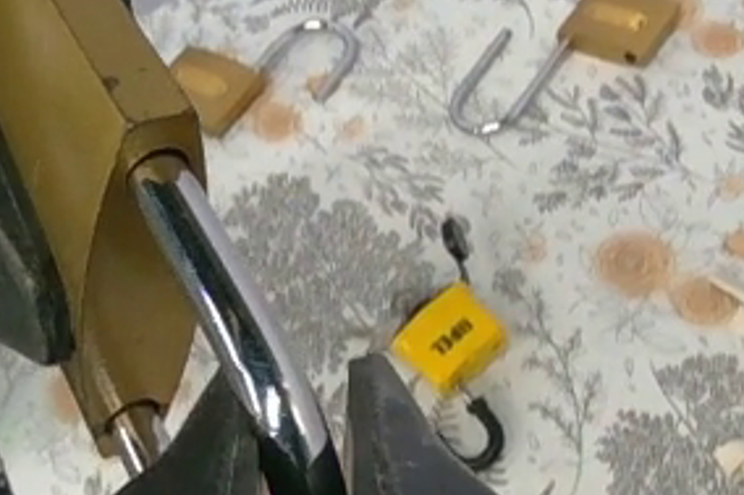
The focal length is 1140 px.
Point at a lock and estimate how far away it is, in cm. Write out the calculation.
Pixel: (619, 27)
Edge pixels: (568, 19), (675, 30)
Size in the image = √((675 − 568)² + (30 − 19)²) = 108 px
Physical size ≈ 6.1 cm
Distance = focal length × physical size / size in the image = 1140 × 6.1 / 108 = 64.4 cm
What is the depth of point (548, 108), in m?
0.651
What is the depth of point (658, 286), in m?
0.565
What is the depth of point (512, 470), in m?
0.528
